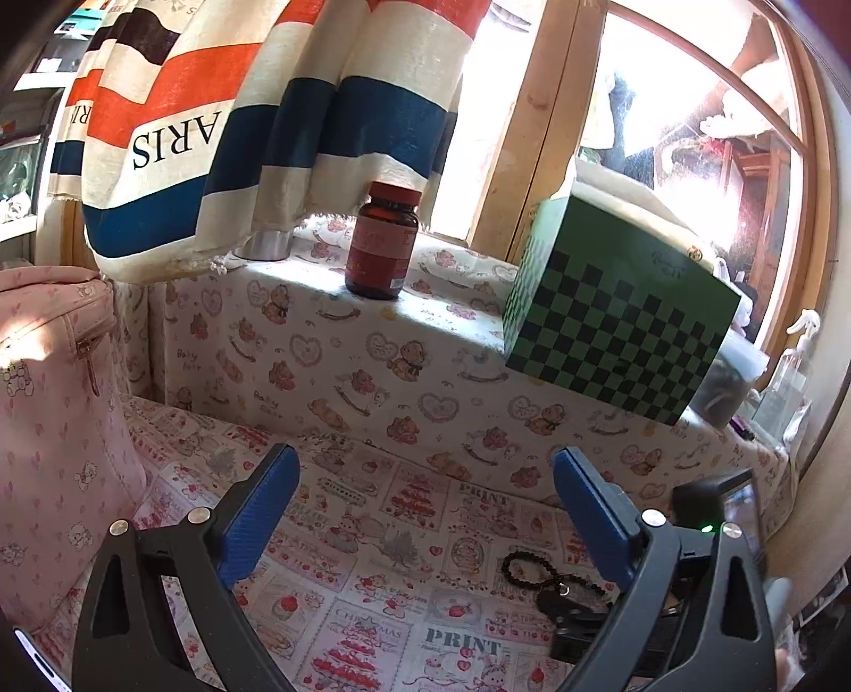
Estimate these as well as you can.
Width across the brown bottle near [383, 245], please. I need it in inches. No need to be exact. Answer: Around 2 inches across.
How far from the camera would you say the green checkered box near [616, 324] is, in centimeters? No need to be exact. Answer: 20 centimeters.
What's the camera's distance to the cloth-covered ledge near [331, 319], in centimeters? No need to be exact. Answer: That's 27 centimeters.
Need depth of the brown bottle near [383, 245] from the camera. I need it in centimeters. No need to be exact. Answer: 26 centimeters or so.
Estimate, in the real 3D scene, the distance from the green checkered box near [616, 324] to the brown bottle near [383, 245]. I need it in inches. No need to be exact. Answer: I'd say 8 inches.
